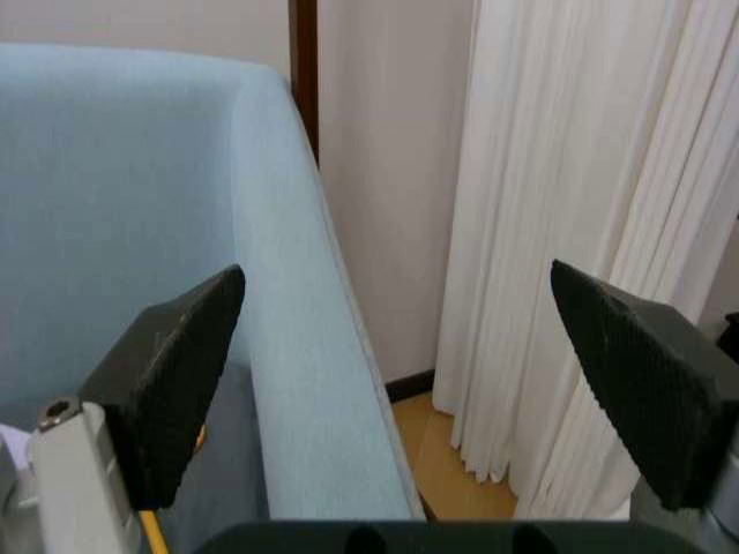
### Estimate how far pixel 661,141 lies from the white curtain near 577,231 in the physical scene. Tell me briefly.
~17.1 cm

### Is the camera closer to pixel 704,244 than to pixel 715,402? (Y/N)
N

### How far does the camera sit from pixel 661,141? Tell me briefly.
Looks like 49.9 cm.

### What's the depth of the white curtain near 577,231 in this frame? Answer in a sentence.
It's about 64.9 cm away.

